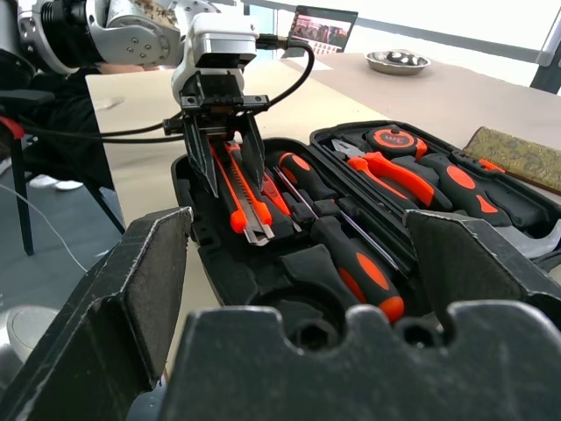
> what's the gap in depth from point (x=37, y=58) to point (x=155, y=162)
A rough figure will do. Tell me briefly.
About 80 millimeters further away.
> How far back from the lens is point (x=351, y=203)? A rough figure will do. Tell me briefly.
289 millimeters or so.
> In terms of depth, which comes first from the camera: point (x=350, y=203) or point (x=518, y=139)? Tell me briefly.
Looks like point (x=350, y=203).
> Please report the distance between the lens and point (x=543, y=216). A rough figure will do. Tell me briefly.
Depth: 292 millimeters.
